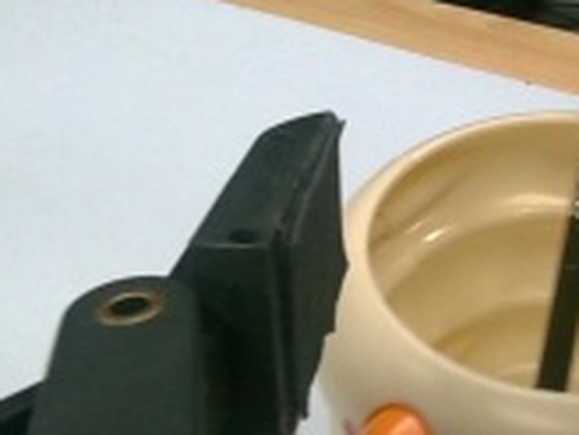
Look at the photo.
[request] Find the depth of the spot at pixel column 206, row 387.
Options: 0.043 metres | 0.026 metres | 0.070 metres
[reply] 0.070 metres
[request] Estimate how far the spot at pixel column 206, row 387 lies from the spot at pixel column 428, row 390 in the physical scene.
Options: 0.110 metres | 0.055 metres
[reply] 0.055 metres
[request] Which one is less deep in the scene, the spot at pixel column 527, row 72 or the spot at pixel column 315, row 206?
Options: the spot at pixel column 315, row 206 | the spot at pixel column 527, row 72
[reply] the spot at pixel column 315, row 206
[request] Give me the range from the camera to the spot at pixel column 383, row 323.
Options: 0.069 metres | 0.128 metres
[reply] 0.128 metres
[request] Please tell me the depth of the spot at pixel column 160, row 203 as seen from the camera.
Options: 0.336 metres | 0.172 metres
[reply] 0.336 metres
[request] What's the z-distance of the spot at pixel column 428, row 390 from the camera?
Options: 0.082 metres | 0.057 metres | 0.117 metres
[reply] 0.117 metres
[request] What distance is the spot at pixel column 238, row 104 from the camera at?
Options: 0.181 metres | 0.392 metres
[reply] 0.392 metres
